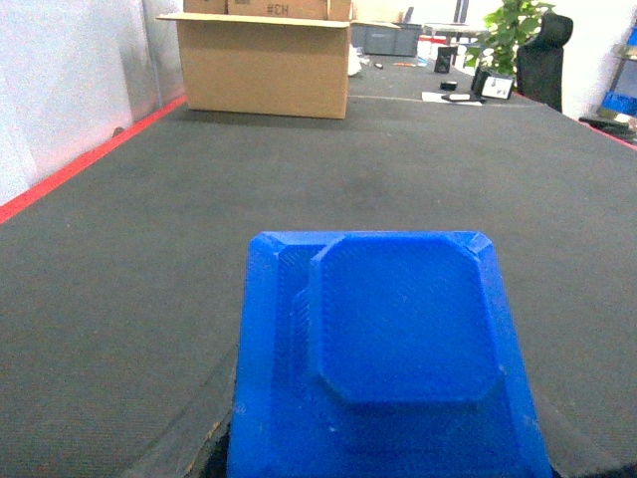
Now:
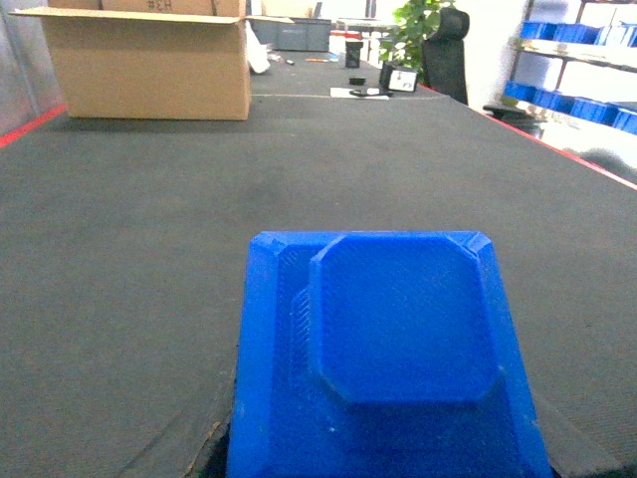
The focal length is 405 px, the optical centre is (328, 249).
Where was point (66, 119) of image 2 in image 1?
[185, 111]
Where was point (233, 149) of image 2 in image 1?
[335, 145]
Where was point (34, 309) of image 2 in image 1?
[184, 267]
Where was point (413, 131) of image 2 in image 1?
[510, 138]
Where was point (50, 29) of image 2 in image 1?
[181, 31]
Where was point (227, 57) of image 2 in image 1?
[332, 59]
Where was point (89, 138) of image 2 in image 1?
[206, 128]
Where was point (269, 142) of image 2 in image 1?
[367, 141]
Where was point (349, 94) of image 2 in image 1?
[441, 98]
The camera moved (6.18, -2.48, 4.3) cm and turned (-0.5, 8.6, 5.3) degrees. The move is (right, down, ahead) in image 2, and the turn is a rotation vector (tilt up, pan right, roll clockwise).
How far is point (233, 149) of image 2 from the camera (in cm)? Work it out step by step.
Same point in image 1: (335, 145)
Lens distortion: small
Corrected for the turn = (335, 145) rotated by (0.5, -8.6, -5.3) degrees = (264, 143)
Parallax in x = 264 - 233 = 31 px
Pixels from centre = 264 - 328 = -64 px
Depth = (focal length * move right - pixels from centre * move ahead) / parallax = (405 * 6.18 - (-64) * 4.3) / 31 = (2502.9 - (-275.2)) / 31 = 2778.1 / 31 = 89.6 cm
